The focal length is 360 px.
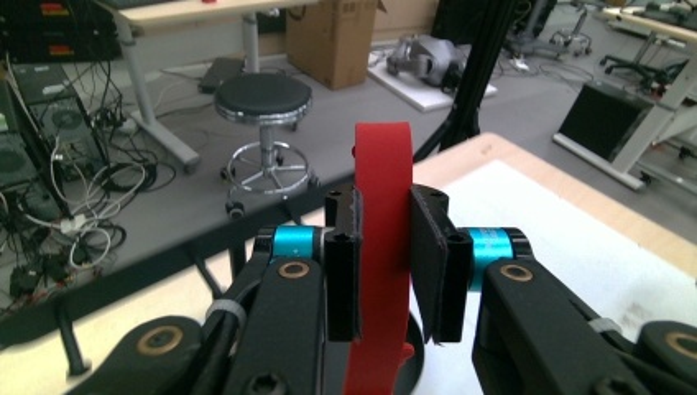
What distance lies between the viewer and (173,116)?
1.85m

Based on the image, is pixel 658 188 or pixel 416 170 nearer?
pixel 416 170

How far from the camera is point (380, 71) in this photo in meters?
2.54

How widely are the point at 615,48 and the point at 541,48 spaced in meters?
0.97

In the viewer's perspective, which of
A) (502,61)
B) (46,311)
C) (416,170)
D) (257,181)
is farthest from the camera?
(502,61)

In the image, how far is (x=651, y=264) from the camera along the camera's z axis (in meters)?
0.51

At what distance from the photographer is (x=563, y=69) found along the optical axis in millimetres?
3116

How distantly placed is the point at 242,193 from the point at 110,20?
1551mm

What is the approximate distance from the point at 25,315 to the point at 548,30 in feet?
14.60

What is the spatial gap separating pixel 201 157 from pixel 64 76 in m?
0.56

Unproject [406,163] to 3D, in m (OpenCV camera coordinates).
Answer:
(0.015, -0.008, 0.090)

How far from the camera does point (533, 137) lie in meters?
2.13

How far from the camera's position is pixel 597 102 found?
1.89 metres

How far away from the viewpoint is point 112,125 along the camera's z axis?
5.462 feet

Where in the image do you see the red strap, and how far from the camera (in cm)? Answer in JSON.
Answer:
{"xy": [378, 247], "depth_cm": 9.3}

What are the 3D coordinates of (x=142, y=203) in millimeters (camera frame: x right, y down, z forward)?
(-793, 22, 1364)

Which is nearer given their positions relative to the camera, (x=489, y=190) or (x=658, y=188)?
(x=489, y=190)

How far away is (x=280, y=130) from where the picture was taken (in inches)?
73.62
